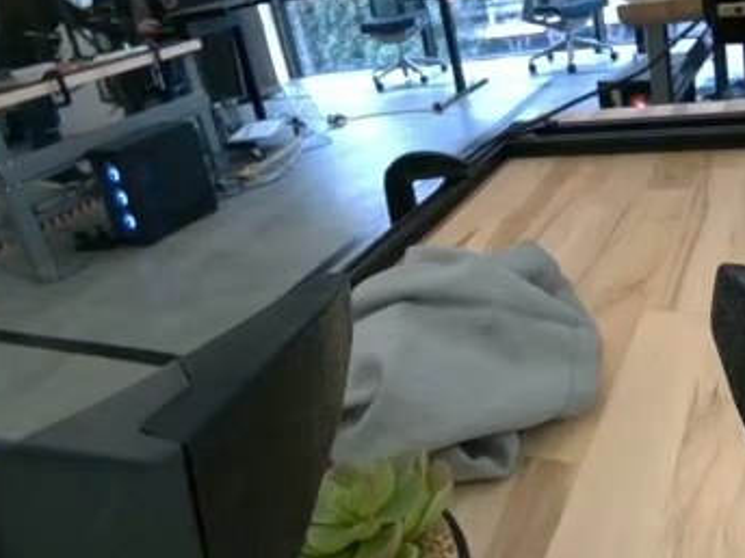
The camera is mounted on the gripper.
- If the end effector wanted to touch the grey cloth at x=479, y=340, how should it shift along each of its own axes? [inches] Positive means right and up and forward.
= (-0.1, -6.3, +9.3)
